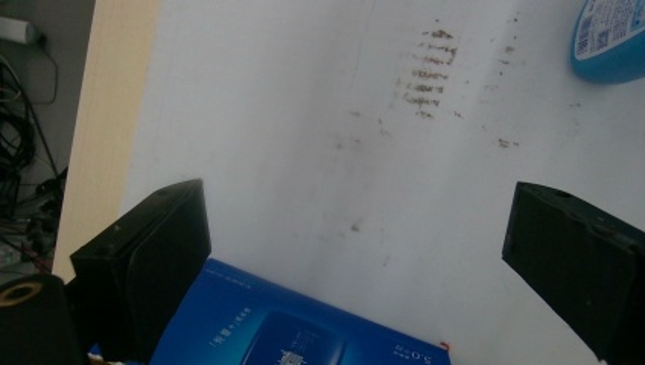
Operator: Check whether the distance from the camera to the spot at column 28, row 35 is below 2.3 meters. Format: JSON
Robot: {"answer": true}
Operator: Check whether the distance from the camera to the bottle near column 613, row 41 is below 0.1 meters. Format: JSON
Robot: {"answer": false}
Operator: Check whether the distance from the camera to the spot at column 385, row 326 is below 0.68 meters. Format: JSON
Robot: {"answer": true}
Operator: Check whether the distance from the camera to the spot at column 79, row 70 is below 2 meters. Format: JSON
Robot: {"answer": true}
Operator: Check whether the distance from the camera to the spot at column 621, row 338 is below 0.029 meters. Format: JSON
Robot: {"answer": false}
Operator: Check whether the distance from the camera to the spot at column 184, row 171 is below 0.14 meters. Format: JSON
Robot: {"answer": false}
